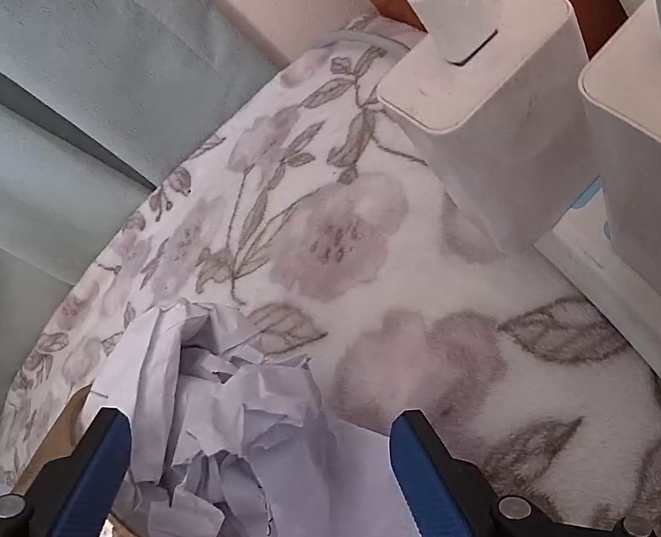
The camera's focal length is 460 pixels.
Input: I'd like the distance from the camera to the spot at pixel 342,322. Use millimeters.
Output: 175
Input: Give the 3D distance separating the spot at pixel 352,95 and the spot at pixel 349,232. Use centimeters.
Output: 9
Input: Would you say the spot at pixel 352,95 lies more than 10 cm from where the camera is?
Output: Yes
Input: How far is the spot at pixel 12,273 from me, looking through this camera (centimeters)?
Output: 32
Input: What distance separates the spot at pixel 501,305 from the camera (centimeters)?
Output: 14
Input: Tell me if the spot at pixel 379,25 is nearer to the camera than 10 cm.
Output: No
